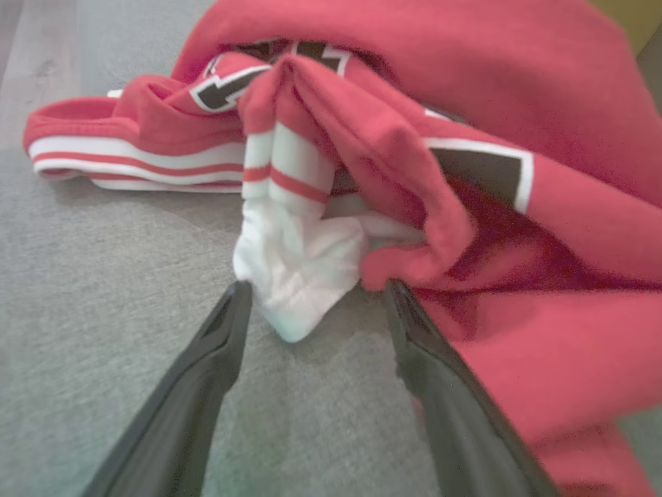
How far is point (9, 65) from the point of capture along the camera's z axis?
97.4 centimetres

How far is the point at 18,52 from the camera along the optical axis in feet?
3.420

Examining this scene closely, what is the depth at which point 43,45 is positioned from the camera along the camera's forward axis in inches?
43.18

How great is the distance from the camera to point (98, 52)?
37.5 centimetres

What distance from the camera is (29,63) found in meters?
1.003

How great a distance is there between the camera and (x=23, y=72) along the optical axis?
3.142 feet

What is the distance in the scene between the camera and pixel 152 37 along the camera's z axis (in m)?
0.379
